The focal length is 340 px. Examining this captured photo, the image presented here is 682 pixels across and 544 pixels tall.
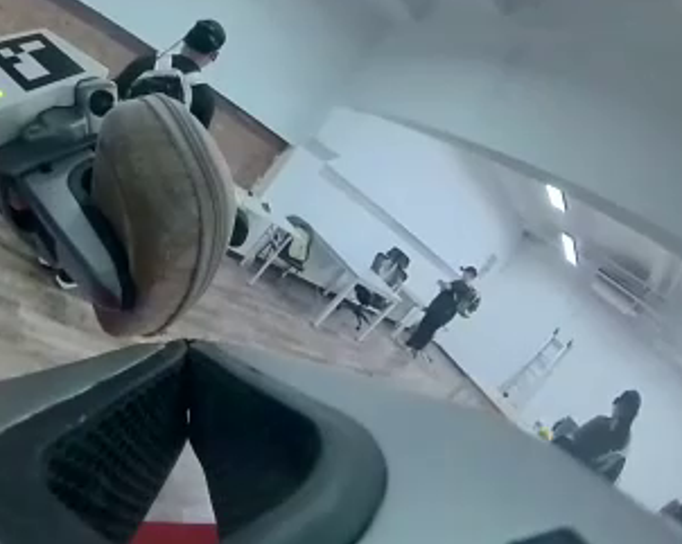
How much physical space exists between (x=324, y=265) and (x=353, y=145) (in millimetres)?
2000

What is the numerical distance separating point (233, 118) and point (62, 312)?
2796 millimetres

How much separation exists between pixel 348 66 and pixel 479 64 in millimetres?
1580

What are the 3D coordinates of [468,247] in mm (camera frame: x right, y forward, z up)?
(2483, 7069, 406)

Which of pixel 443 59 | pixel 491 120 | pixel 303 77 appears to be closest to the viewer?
pixel 491 120

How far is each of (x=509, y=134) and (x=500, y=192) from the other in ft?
14.771

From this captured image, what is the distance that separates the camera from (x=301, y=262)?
453.2 cm

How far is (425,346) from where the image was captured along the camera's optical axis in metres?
7.349

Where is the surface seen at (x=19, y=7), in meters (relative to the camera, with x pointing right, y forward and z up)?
(-2.712, 1.458, 2.320)

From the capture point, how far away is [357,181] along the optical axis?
4606mm

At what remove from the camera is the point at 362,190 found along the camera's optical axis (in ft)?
15.555

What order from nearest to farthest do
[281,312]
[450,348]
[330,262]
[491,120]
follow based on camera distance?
1. [491,120]
2. [281,312]
3. [330,262]
4. [450,348]

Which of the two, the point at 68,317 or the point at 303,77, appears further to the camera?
the point at 303,77

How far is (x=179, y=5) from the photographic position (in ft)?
7.525

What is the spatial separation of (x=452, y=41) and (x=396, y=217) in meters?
2.804

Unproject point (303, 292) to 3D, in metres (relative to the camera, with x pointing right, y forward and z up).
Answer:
(-0.528, 5.169, -0.303)

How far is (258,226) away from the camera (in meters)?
4.108

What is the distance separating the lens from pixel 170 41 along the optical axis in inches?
96.63

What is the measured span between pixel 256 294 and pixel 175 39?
2938 millimetres

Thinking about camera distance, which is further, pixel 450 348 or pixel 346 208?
pixel 450 348

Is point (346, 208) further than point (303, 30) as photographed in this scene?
Yes

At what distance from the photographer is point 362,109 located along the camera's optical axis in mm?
3605

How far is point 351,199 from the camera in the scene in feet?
15.765
